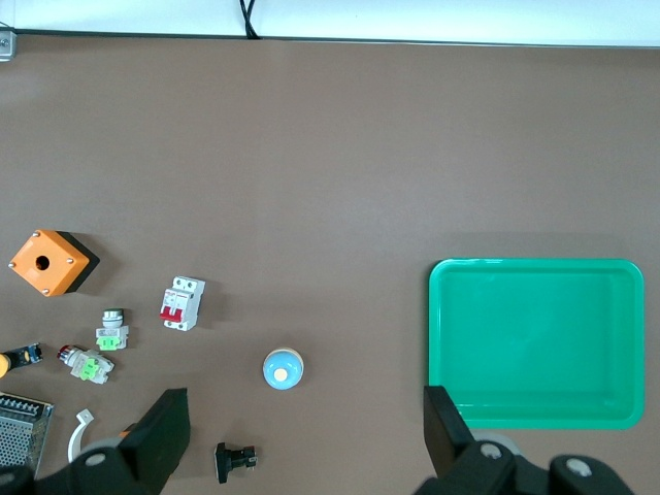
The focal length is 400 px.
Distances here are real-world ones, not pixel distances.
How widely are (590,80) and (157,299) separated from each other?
793 mm

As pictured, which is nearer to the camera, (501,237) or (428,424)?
(428,424)

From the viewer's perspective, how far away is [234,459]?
2.058 feet

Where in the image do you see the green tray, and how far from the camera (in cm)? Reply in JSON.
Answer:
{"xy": [536, 266], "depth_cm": 62.6}

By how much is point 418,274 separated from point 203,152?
40.3 cm

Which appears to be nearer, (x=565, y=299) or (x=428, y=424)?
(x=428, y=424)

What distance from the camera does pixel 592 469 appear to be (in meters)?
0.093

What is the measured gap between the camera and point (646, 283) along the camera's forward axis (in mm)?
642

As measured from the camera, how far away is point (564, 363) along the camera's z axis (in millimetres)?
641

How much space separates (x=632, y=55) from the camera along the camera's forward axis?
0.643 m

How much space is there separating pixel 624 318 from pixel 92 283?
86.6 cm

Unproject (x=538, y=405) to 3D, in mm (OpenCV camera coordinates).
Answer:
(333, 253, 639)

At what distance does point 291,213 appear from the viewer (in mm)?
650

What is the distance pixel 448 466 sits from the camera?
0.113 m

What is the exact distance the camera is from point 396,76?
0.649m

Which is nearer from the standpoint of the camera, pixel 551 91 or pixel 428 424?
pixel 428 424

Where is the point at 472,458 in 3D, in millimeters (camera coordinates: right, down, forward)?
(36, 54, 102)

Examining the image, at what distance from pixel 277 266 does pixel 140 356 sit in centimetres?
27.0
